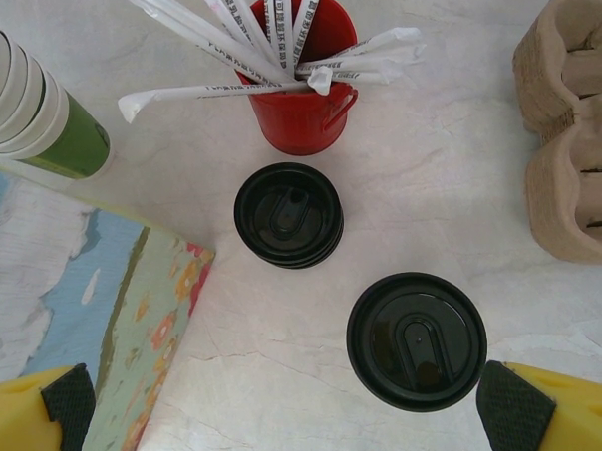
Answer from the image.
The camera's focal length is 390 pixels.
Looking from the bottom of the picture upward, is the black lid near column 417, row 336 seen later than the brown cup carrier? Return JSON.
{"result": "no"}
Which way would a fan aimed from the brown cup carrier at the black lid push the air, left or right as seen by the camera? Return JSON.
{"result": "left"}
In normalised coordinates running from -1 at the left edge to +1 at the right edge, is the black lid's horizontal coordinate positive or negative? Return JSON.
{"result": "positive"}
Would nudging the brown cup carrier a little to the left in the camera's view make the gap between the brown cup carrier and the gripper smaller or larger? Return JSON.
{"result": "smaller"}
